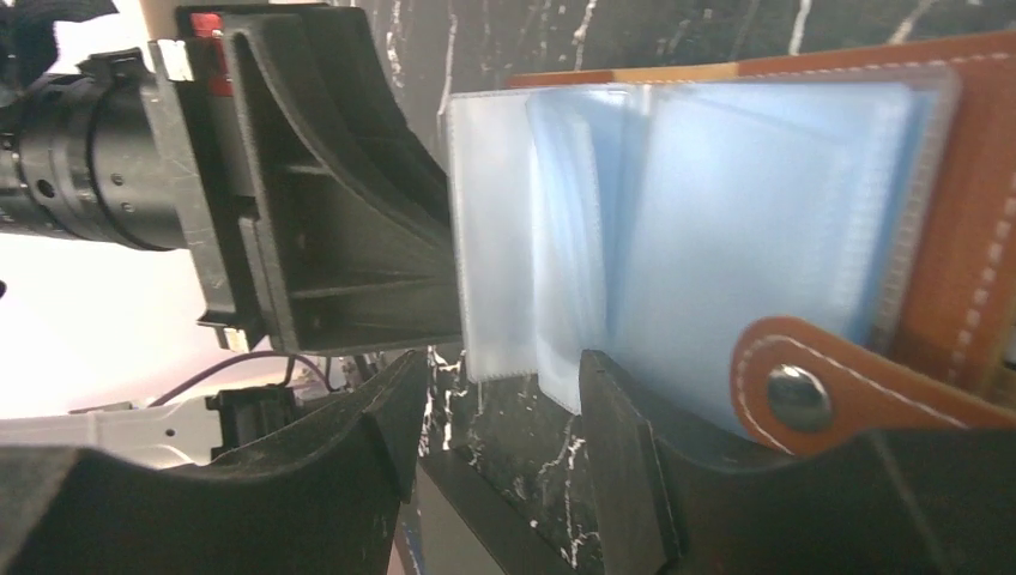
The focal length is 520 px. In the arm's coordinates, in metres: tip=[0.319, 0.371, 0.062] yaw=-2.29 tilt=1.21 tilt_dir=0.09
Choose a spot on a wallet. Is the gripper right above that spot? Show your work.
Wallet: at (763, 234)
Where the gripper would land: (542, 344)
Offset right in the image: about 0.065 m
Offset up in the image: about 0.037 m
Image right, in the arm's axes = (cos(yaw), sin(yaw)) = (cos(-2.29), sin(-2.29)) = (-0.659, -0.752)
Image up, in the arm's axes = (-sin(yaw), cos(yaw)) = (0.752, -0.659)
Move = offset right * image right + offset up * image up = 0.065 * (-0.659, -0.752) + 0.037 * (0.752, -0.659) = (-0.015, -0.073) m
Goal = tip + move = (0.319, 0.371) + (-0.015, -0.073) = (0.304, 0.298) m
Length of the move = sqrt((-0.015)^2 + (-0.073)^2) = 0.075 m
Lined up (within 0.02 m)? 0.075 >= 0.02, so no
